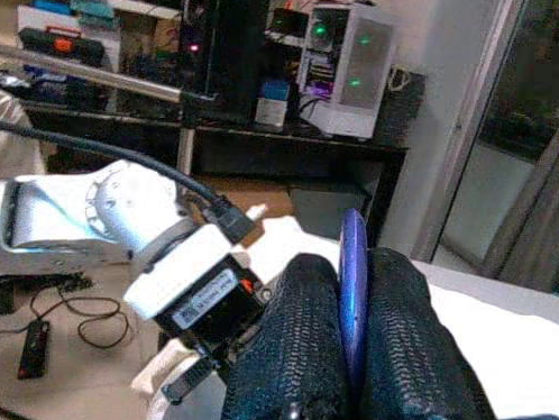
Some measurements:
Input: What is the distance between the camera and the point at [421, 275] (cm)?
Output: 8.5 cm
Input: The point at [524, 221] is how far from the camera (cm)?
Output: 134.0 cm
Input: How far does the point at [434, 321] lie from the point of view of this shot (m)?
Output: 0.067 m
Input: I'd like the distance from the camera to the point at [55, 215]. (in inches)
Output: 11.3 in
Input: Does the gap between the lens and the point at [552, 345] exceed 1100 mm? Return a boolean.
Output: False
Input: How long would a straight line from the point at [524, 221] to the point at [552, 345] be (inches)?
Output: 35.0 in
